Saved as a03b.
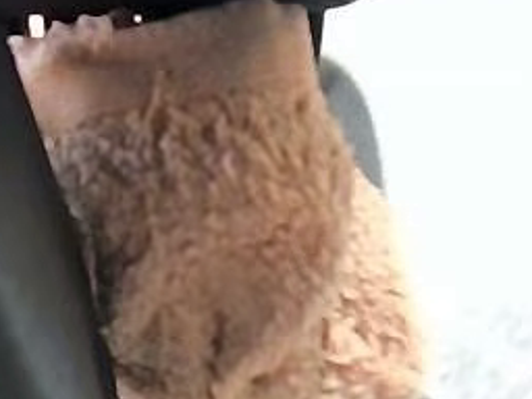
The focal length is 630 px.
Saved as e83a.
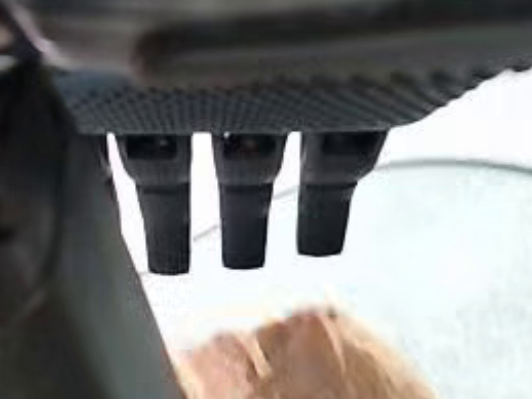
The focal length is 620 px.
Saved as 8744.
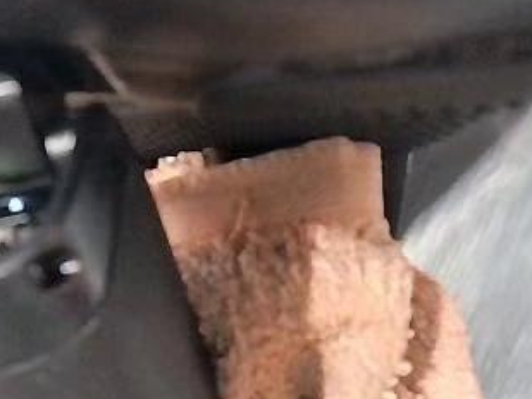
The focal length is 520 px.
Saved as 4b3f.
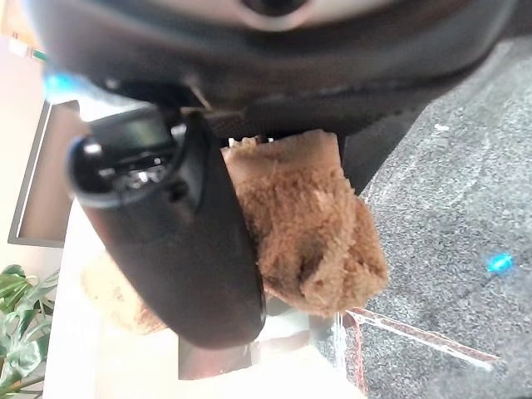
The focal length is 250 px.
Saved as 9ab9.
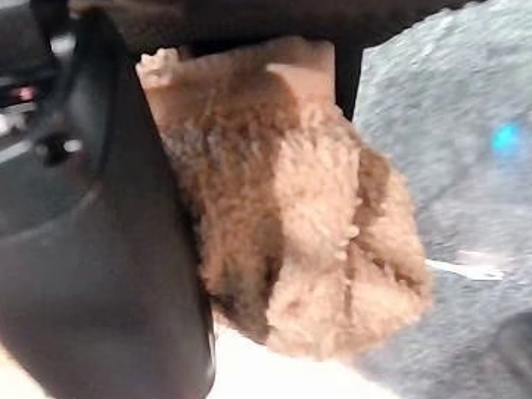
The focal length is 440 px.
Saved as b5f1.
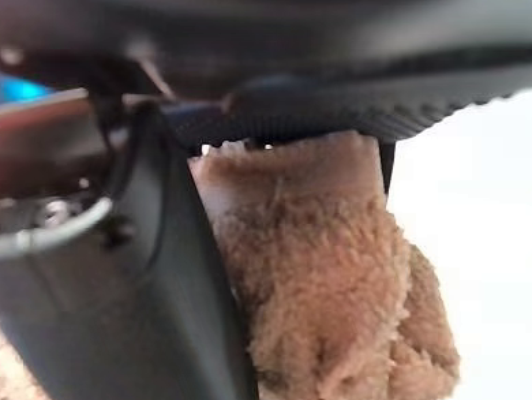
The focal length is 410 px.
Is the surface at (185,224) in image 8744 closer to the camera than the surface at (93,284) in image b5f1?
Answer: nope
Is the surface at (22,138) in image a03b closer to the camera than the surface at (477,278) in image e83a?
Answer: yep
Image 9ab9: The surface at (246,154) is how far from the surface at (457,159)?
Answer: 20.7 inches
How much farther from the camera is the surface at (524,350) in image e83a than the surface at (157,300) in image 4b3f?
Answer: 21.9 inches
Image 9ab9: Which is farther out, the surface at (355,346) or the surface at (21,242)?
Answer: the surface at (355,346)
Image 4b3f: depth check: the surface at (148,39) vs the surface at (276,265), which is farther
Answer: the surface at (276,265)
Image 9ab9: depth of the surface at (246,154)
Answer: 3.2 inches
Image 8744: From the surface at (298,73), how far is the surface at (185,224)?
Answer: 1.2 inches
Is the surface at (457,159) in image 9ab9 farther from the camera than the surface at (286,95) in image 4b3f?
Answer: yep
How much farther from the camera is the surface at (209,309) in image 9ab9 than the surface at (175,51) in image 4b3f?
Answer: 1.8 inches
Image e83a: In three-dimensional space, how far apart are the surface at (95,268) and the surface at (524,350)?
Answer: 25.3 inches
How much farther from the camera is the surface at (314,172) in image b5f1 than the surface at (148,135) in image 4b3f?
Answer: 1.0 inches
